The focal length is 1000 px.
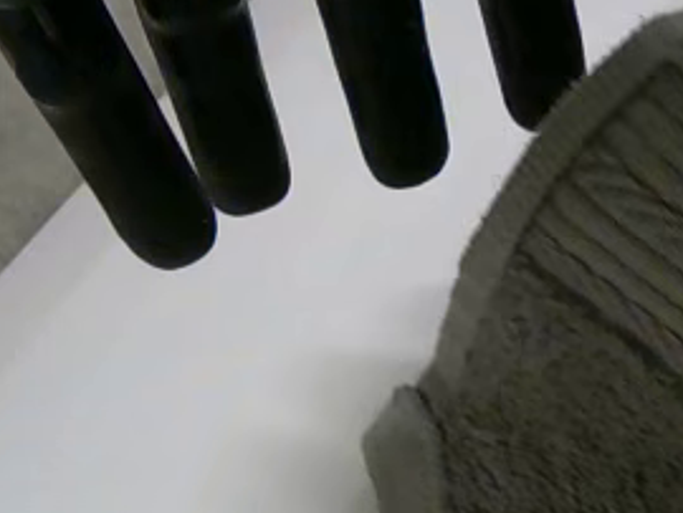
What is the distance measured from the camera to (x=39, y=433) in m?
0.377

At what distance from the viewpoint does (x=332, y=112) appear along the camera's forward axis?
44.1 cm

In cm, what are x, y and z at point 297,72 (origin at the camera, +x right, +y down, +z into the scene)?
(-2.0, -9.0, 51.2)

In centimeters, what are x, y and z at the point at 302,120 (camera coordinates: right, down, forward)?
(-1.6, -5.9, 45.3)

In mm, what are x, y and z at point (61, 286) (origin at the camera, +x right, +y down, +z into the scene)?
(-128, 16, 488)

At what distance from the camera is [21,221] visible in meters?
0.608

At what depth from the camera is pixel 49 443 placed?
14.29 inches

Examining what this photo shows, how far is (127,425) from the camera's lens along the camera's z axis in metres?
0.333

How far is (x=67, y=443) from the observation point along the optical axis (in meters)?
0.354

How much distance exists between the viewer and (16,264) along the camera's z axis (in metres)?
0.575

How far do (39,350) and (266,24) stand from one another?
263 millimetres

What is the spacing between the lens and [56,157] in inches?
24.40

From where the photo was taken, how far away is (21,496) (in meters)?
0.346
